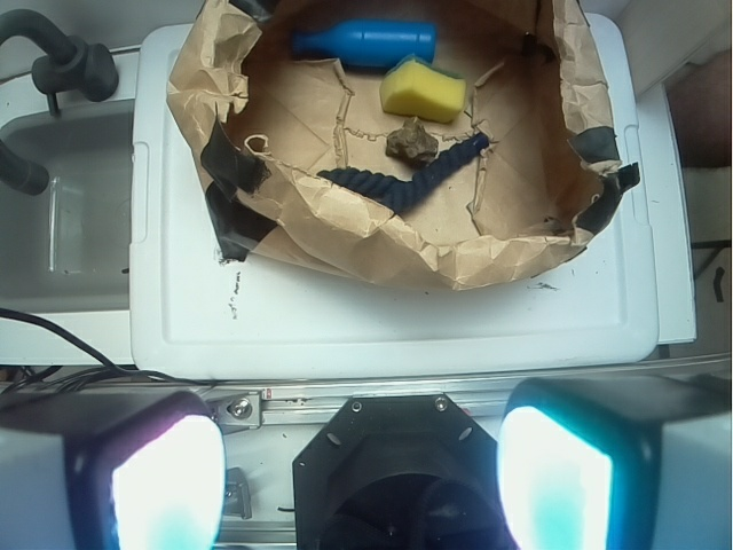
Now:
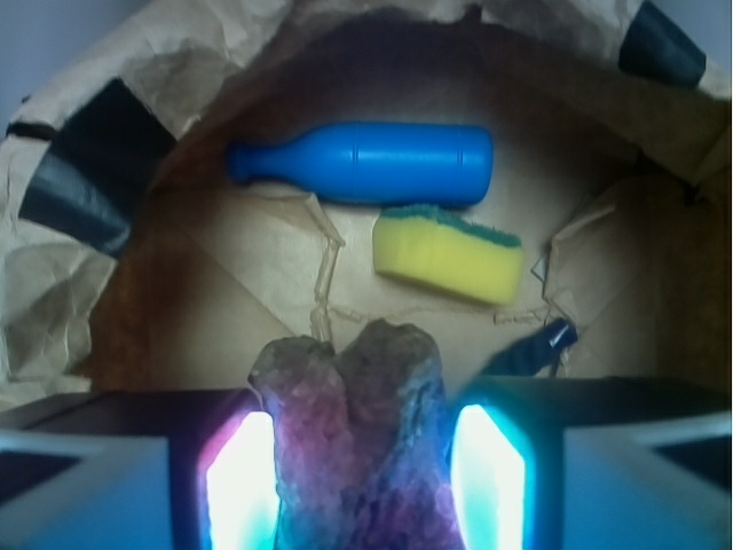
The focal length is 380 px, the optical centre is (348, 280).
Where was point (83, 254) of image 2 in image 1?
[250, 25]
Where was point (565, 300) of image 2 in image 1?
[483, 126]
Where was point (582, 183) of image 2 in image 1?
[492, 63]
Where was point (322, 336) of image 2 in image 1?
[341, 143]
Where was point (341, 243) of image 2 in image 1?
[353, 93]
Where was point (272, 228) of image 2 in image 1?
[312, 83]
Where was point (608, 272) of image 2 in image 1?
[510, 111]
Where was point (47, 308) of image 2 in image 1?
[231, 46]
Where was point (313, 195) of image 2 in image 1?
[338, 59]
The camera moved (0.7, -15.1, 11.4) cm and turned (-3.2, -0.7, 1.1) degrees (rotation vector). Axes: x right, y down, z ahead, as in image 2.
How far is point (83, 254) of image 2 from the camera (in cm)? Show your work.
Match in image 1: (250, 25)
Lens distortion: too large to triangulate
Estimated depth ≈ 8.7 cm
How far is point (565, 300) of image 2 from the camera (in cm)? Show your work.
Match in image 1: (483, 126)
Lens distortion: small
With the camera's turn undone = (483, 126) rotated by (3.2, 0.7, -1.1) degrees = (488, 97)
Disparity in y = 97 - 300 = -203 px
Pixels from centre = 97 - 280 = -183 px
Depth = (focal length * move down - pixels from centre * move ahead) / disparity = (380 * (-15.1) - (-183) * 11.4) / (-203) = (-5738 - (-2086.2)) / (-203) = -3651.8 / (-203) = 18.0 cm
